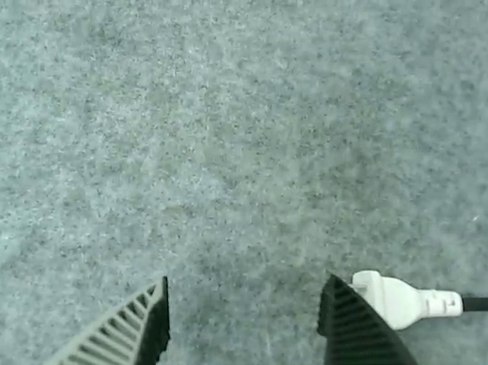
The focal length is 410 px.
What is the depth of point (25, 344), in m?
0.152
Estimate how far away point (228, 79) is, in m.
0.184
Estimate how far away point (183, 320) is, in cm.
15.6
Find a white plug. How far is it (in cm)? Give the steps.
Pixel: (401, 303)
Edges: (398, 328), (410, 285)
Span in pixels = √((410 - 398)² + (328 - 285)²) = 45 px
Actual span ≈ 1.6 cm
Depth = focal length × actual span / span in pixels = 410 × 1.6 / 45 = 14.6 cm
